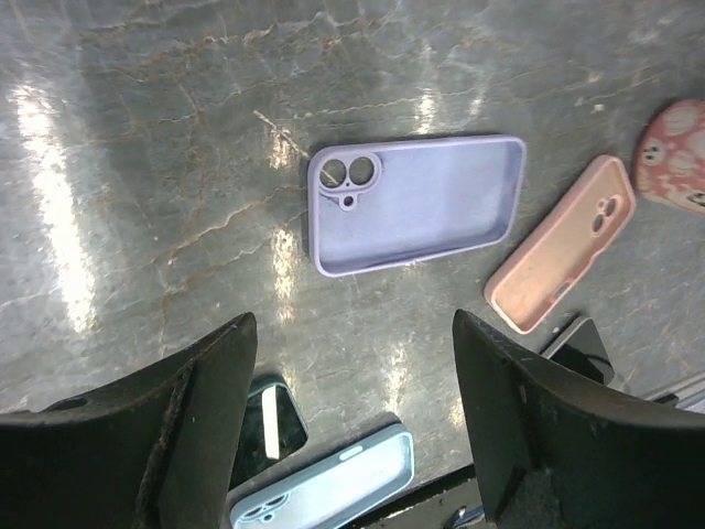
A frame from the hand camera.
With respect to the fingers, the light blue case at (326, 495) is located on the left.
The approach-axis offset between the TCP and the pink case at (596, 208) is 185 millimeters.
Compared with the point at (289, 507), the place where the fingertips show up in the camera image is higher.
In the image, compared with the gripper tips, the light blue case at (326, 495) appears lower.
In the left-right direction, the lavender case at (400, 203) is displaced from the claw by 28 millimeters right.
